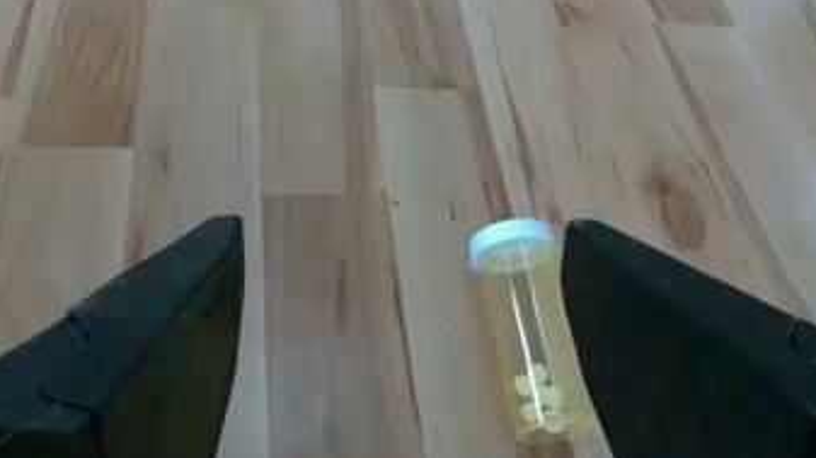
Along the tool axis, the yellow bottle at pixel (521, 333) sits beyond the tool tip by 11.3 centimeters.
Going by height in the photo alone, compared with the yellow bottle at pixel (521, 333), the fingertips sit higher.
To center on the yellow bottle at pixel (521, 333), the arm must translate right.
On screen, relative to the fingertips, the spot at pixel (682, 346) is lower.
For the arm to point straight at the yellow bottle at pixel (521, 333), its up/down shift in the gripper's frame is 9.2 centimeters down.
